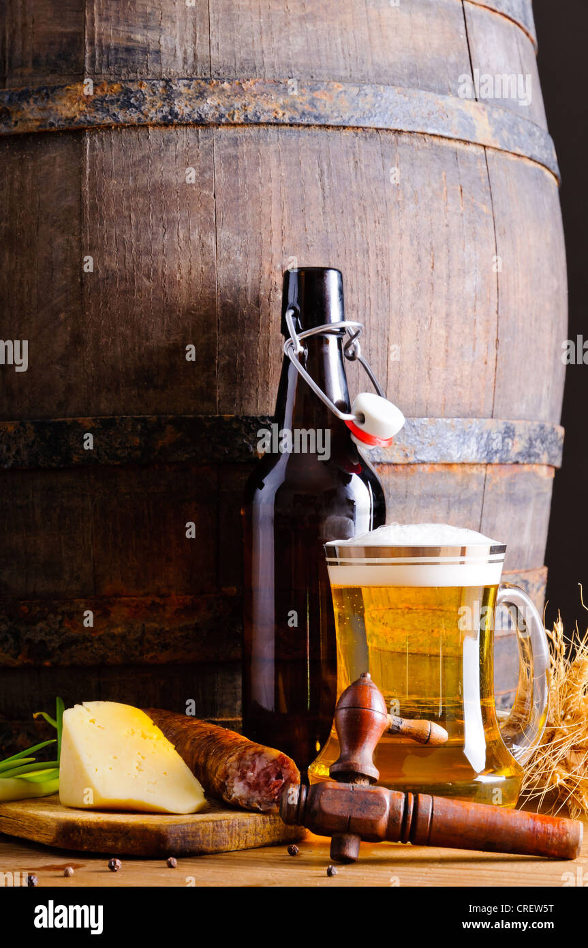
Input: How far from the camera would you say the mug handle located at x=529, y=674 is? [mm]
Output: About 831 millimeters
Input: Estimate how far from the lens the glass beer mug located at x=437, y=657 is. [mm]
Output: About 762 millimeters
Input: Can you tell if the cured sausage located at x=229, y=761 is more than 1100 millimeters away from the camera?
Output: No
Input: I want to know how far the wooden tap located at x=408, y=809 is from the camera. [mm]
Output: About 712 millimeters
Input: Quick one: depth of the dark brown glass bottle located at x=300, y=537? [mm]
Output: About 852 millimeters
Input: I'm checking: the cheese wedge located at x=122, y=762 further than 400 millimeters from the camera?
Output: Yes
